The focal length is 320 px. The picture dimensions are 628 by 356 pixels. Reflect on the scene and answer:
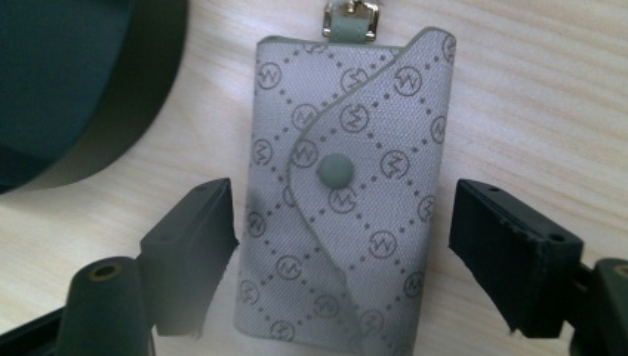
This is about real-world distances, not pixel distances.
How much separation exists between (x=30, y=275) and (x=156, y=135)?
86mm

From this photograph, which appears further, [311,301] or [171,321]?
[311,301]

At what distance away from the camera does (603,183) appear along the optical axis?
11.2 cm

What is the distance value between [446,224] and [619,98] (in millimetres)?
71

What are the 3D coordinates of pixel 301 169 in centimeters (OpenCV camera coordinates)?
(-0.4, -0.2, 9.4)

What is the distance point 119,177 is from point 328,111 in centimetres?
9.4

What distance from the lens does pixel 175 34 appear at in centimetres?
11.5

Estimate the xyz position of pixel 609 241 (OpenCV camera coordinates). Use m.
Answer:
(0.106, 0.023, 0.114)

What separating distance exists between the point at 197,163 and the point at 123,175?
3.2cm

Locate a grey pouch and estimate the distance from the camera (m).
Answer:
[348, 184], 0.095 m

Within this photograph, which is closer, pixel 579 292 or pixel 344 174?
pixel 579 292

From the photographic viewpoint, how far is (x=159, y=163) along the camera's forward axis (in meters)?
0.129

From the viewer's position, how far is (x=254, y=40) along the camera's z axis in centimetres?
12.0

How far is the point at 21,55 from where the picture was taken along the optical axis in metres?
0.128

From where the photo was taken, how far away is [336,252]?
0.312ft

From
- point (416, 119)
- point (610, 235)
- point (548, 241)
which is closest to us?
point (548, 241)

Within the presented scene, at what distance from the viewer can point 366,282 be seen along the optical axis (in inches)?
3.78

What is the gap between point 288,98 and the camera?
9.9 centimetres
